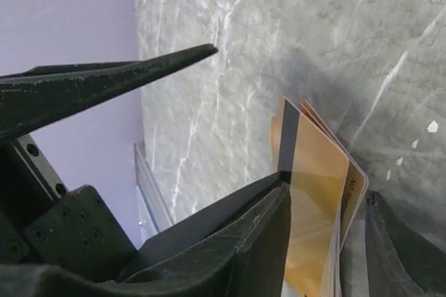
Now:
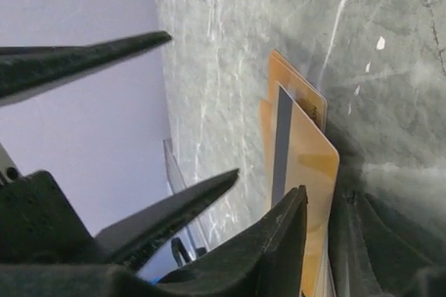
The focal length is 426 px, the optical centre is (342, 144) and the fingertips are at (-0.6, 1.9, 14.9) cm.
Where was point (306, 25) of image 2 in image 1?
[341, 85]
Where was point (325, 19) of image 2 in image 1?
[366, 85]
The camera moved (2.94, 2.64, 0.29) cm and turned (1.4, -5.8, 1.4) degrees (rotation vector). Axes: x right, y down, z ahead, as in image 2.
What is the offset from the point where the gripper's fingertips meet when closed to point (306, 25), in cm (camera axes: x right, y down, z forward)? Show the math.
In image 1: (341, 85)
Lens distortion: small
Without the rotation = (341, 85) rotated by (-1.4, 5.8, -1.4) degrees = (383, 95)
Parallax in x = 383 - 306 = 77 px
Pixels from centre = 383 - 342 = 41 px
Depth = (focal length × move right - pixels from centre × move ahead) / parallax = (426 × 2.94 - 41 × 0.29) / 77 = (1252.44 - 11.89) / 77 = 1240.55 / 77 = 16.1 cm
Right of the camera = (x - centre x) × depth / focal length = (306 - 342) × 16.1 / 426 = -1.4 cm
Down from the camera = (y - centre y) × depth / focal length = (25 - 144) × 16.1 / 426 = -4.5 cm
From the fingertips = (right, down, depth) - fingertips = (-1.4, -4.5, 16.1) - (-0.6, 1.9, 14.9) = (-0.8, -6.4, 1.2) cm
Between the fingers? no
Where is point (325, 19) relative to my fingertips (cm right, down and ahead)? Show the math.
In image 1: (366, 85)
Lens distortion: small
Without the rotation = (366, 85) rotated by (-1.4, 5.8, -1.4) degrees = (408, 94)
Parallax in x = 408 - 325 = 83 px
Pixels from centre = 408 - 342 = 66 px
Depth = (focal length × move right - pixels from centre × move ahead) / parallax = (426 × 2.94 - 66 × 0.29) / 83 = (1252.44 - 19.14) / 83 = 1233.3 / 83 = 14.9 cm
Right of the camera = (x - centre x) × depth / focal length = (325 - 342) × 14.9 / 426 = -0.6 cm
Down from the camera = (y - centre y) × depth / focal length = (19 - 144) × 14.9 / 426 = -4.4 cm
From the fingertips = (right, down, depth) - fingertips = (-0.6, -4.4, 14.9) - (-0.6, 1.9, 14.9) = (0.0, -6.3, 0.0) cm
Between the fingers? no
